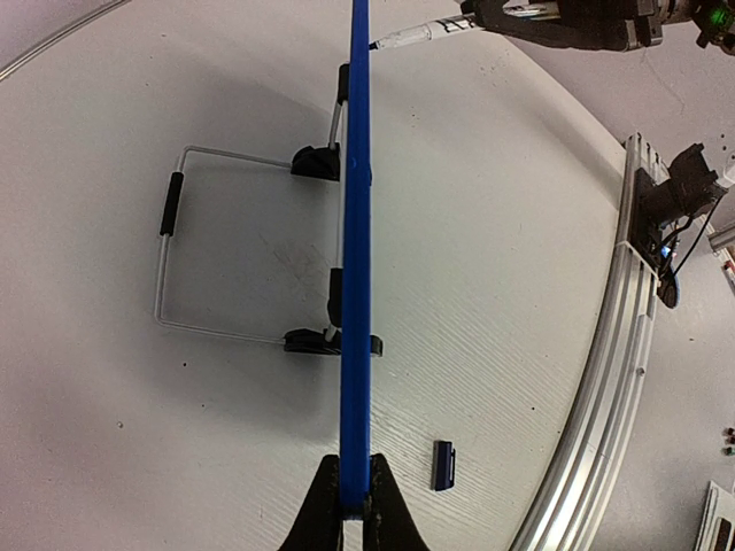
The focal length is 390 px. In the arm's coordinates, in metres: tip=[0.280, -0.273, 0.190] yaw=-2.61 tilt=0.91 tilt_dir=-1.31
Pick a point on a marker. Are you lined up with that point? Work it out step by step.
Marker: at (409, 39)
Going straight down, the gripper lands at: (274, 442)
Gap right in the picture: about 0.027 m
Gap up in the picture: about 0.187 m
Picture right, in the arm's axes = (cos(yaw), sin(yaw)) = (cos(-2.61), sin(-2.61)) = (-0.862, -0.507)
Picture up, in the arm's axes = (-sin(yaw), cos(yaw)) = (0.507, -0.862)
Move = gap right * picture right + gap up * picture up = 0.027 * (-0.862, -0.507) + 0.187 * (0.507, -0.862) = (0.072, -0.175) m
Goal = tip + move = (0.280, -0.273) + (0.072, -0.175) = (0.352, -0.448) m
Length of the move = sqrt(0.072^2 + (-0.175)^2) = 0.189 m
Lined up (within 0.02 m)? 0.189 >= 0.02, so no
